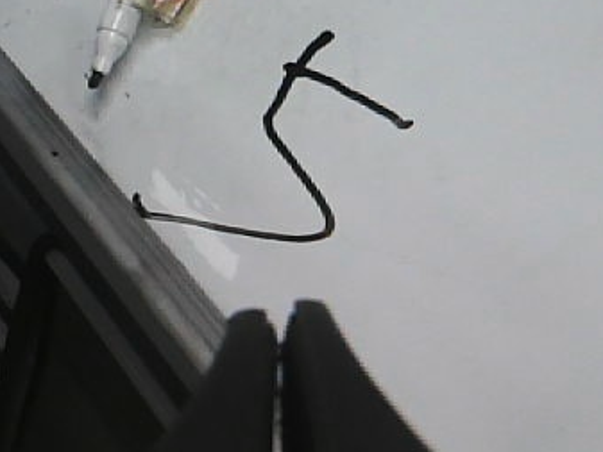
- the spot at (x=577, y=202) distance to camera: 29.6 cm.
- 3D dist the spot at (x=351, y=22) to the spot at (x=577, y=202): 11.7 cm.
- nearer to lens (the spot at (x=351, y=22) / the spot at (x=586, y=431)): The spot at (x=586, y=431).
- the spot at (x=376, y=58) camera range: 34.1 cm.
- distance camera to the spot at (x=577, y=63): 31.1 cm.
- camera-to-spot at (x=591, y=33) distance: 31.3 cm.
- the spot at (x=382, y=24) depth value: 34.6 cm.
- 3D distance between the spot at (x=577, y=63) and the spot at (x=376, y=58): 7.6 cm.
